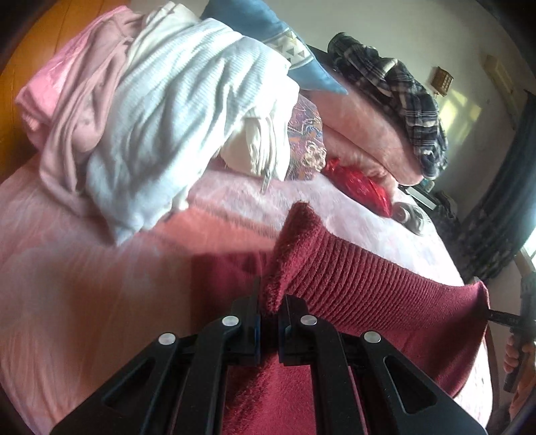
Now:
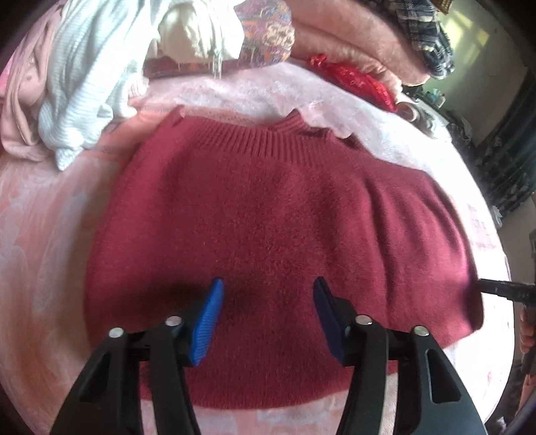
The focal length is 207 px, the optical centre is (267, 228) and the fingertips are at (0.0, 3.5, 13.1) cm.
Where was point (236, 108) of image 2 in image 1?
[275, 225]
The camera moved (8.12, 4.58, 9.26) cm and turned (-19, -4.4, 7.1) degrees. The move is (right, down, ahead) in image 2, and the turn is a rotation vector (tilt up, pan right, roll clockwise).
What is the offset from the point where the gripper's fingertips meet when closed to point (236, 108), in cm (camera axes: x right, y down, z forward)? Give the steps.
In image 1: (275, 225)
Lens distortion: too large to triangulate
Depth ≈ 27.4 cm
Right of the camera ≈ -4.7 cm
Down from the camera ≈ -18.3 cm
Offset = (right, down, depth) - fingertips = (-4.7, -18.3, 27.4) - (0.0, 3.5, 13.1) = (-4.7, -21.8, 14.3) cm
Between the fingers? no
